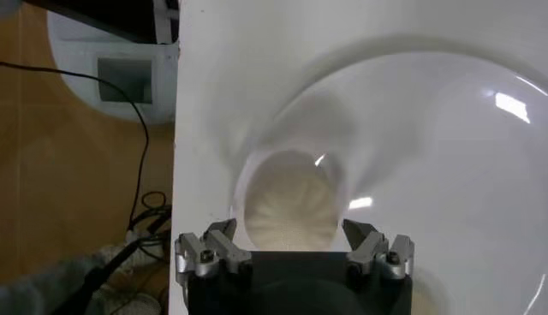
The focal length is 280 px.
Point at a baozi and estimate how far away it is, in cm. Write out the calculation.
Location: (291, 210)
Opposite edges: (246, 200), (335, 200)
Size in the image = 335 - 246 = 89 px
Actual size ~ 7.2 cm
Distance = focal length * actual size / size in the image = 280 * 7.2 / 89 = 22.7 cm
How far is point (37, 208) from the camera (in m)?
1.12
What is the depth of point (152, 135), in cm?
93.7
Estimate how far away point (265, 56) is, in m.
0.26
